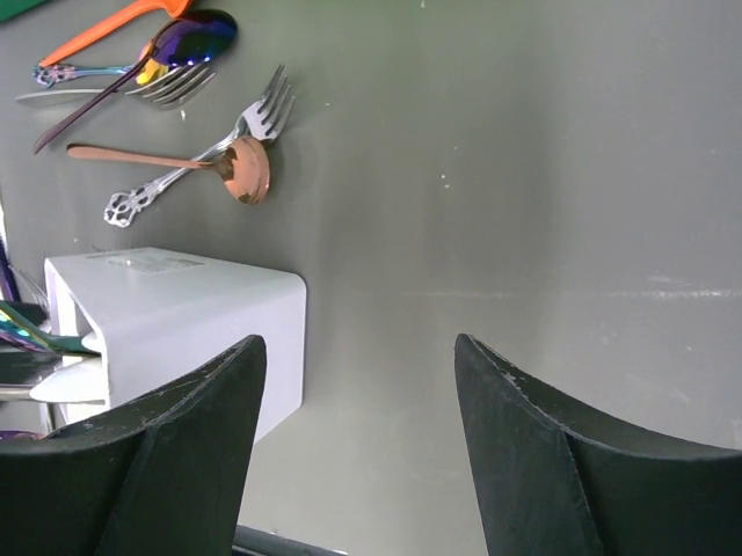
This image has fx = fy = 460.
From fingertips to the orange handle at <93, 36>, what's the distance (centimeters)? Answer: Around 31.1cm.
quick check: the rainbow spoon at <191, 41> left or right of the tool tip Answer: Left.
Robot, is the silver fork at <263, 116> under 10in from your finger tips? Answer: Yes.
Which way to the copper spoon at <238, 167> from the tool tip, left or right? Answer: Left.
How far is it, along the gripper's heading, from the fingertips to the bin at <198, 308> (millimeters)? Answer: Around 42mm.
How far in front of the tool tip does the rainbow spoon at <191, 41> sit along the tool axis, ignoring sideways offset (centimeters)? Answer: Around 20.2cm.
